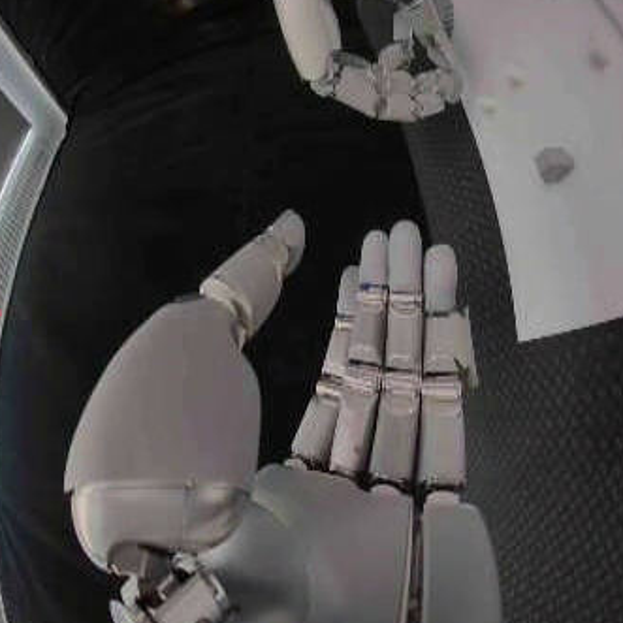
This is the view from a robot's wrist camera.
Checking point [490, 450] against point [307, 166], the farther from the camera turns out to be point [307, 166].
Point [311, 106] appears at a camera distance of 88.7 centimetres.
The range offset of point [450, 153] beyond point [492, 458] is 5.4 centimetres.
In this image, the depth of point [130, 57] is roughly 103.6 centimetres.
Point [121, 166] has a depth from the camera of 92.3 centimetres.
